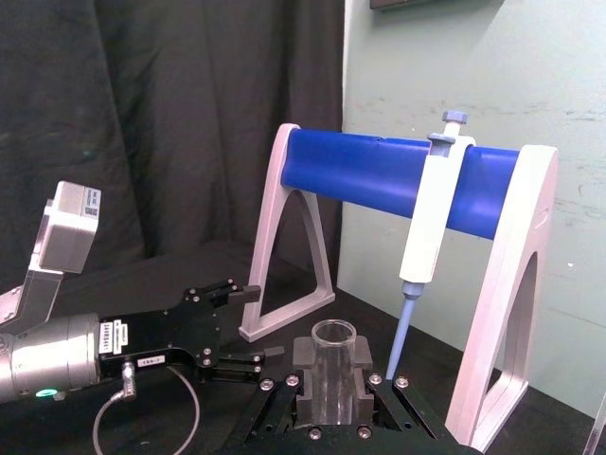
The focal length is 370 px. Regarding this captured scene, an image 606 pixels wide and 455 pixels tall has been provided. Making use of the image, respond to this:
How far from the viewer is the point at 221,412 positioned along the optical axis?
388mm

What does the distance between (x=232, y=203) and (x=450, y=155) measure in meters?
0.619

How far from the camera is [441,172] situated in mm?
286

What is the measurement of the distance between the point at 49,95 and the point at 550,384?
1007mm

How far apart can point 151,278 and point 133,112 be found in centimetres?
30.1

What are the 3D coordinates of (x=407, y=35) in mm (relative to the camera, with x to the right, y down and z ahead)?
(210, -384, 737)

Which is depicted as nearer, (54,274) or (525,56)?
(54,274)

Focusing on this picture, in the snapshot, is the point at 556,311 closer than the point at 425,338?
No

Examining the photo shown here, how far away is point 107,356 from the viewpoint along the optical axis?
11.37 inches

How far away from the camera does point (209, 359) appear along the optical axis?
310mm

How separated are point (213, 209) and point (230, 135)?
16.3cm

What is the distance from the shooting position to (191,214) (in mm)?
794

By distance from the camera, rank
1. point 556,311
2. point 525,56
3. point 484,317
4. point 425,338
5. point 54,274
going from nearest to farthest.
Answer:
point 54,274
point 484,317
point 425,338
point 525,56
point 556,311

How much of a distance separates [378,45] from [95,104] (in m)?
0.566

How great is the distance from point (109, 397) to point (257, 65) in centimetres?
63.4

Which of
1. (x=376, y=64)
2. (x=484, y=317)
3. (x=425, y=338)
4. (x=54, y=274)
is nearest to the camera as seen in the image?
(x=54, y=274)

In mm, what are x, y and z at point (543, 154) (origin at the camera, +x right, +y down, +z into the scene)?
(170, -52, 260)

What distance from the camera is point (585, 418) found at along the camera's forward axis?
37.6 cm

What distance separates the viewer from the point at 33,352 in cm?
26.8

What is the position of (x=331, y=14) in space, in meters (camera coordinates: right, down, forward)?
(0.063, -0.456, 0.792)

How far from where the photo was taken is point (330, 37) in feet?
2.647

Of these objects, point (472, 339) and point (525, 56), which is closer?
point (472, 339)

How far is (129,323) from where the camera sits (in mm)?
317
